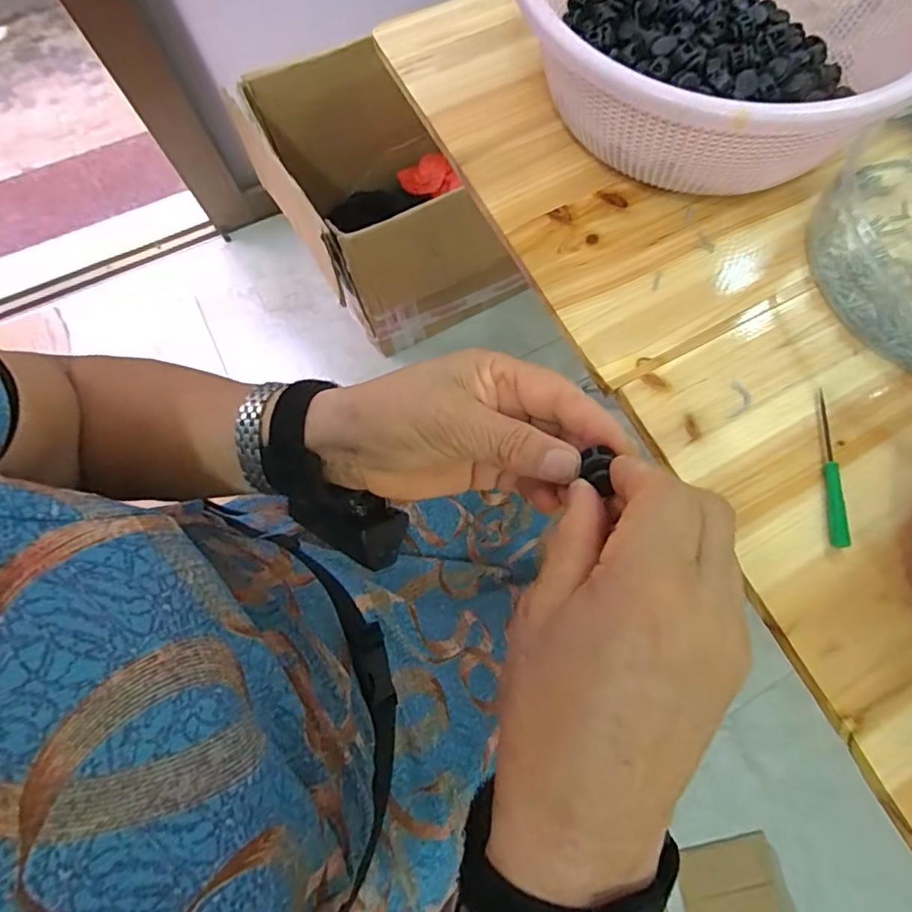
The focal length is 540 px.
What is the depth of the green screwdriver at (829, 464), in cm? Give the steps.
Edge pixels: (820, 390), (841, 550)
Real span across the line of sight: about 9.5 cm
Span in pixels = sqrt((841 - 820)^2 + (550 - 390)^2) = 161 px
Distance = focal length * real span / span in pixels = 540 * 9.5 / 161 = 31.9 cm
